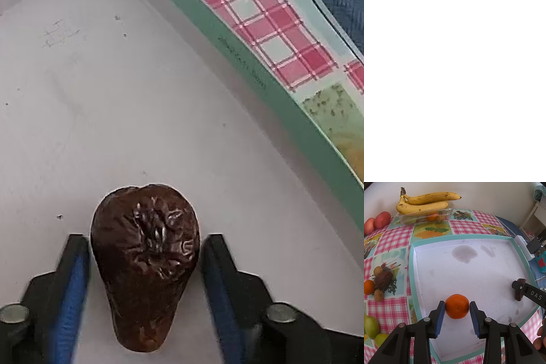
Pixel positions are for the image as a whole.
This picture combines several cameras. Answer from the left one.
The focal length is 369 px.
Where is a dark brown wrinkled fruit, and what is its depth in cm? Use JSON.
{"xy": [145, 279], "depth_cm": 10.4}
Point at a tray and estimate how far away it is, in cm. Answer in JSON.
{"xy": [144, 108], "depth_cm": 14.9}
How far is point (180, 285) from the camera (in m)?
0.11
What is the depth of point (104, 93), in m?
0.15
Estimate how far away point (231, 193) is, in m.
0.13
